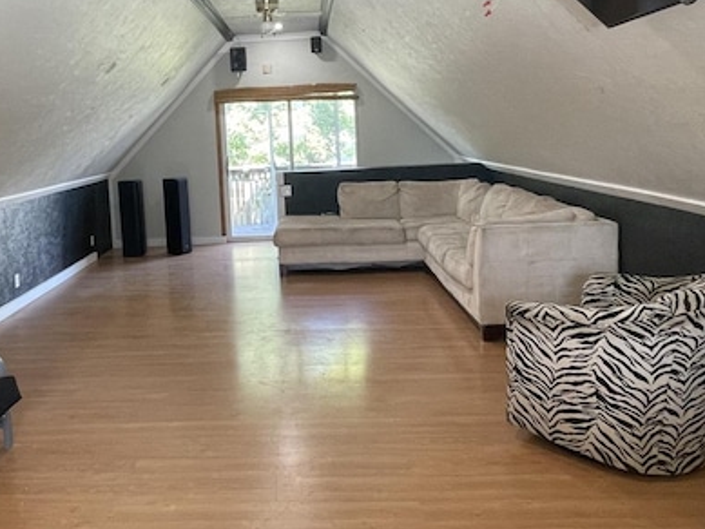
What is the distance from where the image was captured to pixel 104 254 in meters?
7.27

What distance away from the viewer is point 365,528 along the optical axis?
232 centimetres

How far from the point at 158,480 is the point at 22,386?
1.42 meters

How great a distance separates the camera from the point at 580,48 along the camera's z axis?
2.65 metres

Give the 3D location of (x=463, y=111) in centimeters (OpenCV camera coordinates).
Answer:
(90, -128, 521)

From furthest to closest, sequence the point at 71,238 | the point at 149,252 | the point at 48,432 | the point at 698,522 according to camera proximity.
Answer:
1. the point at 149,252
2. the point at 71,238
3. the point at 48,432
4. the point at 698,522

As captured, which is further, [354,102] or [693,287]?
[354,102]

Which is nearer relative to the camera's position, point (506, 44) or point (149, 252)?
point (506, 44)

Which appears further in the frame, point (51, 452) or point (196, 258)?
point (196, 258)

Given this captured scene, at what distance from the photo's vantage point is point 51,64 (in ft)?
10.9

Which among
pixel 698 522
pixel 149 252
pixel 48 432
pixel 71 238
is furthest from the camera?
pixel 149 252

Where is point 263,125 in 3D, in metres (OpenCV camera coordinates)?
(-1.14, -1.78, 7.76)

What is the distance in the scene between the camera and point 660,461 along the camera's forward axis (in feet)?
8.66

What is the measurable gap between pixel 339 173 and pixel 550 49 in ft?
13.5

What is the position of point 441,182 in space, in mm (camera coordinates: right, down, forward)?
(922, -893, 6748)

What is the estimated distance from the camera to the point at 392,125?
7808 mm

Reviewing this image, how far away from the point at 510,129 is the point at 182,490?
11.1 feet

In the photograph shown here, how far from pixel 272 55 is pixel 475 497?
619cm

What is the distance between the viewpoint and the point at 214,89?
24.5 ft

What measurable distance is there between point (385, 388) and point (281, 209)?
15.2 feet

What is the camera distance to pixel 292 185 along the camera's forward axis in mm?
6854

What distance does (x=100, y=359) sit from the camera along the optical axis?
388cm

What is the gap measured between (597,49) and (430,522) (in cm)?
191
